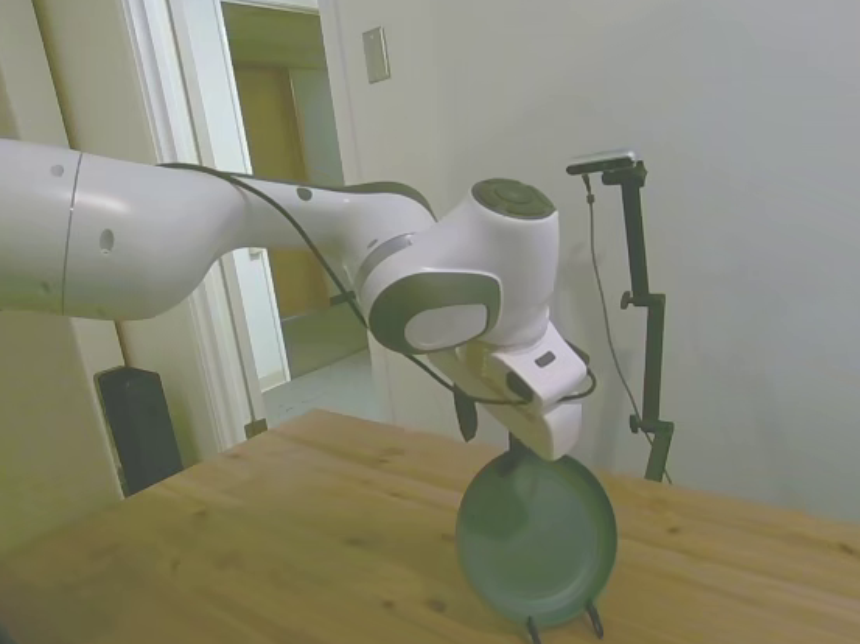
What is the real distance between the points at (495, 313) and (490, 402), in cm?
15.7
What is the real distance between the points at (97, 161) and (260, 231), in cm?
15.4
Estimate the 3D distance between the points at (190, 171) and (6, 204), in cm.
13.4
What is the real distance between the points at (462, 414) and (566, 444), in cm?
15.8
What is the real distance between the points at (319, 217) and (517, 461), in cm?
33.4
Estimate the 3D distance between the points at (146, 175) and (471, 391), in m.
0.389
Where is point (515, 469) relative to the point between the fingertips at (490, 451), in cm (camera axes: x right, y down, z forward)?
2.1, 1.0, -4.7
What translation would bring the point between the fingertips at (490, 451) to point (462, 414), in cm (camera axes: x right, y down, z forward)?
-3.4, -4.6, -1.0
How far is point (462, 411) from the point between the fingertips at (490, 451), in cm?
6.2
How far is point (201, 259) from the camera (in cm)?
42.6
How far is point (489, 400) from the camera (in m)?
0.640
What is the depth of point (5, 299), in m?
0.377
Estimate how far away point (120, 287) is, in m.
0.388
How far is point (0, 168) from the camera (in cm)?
35.4
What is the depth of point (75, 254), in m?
0.367
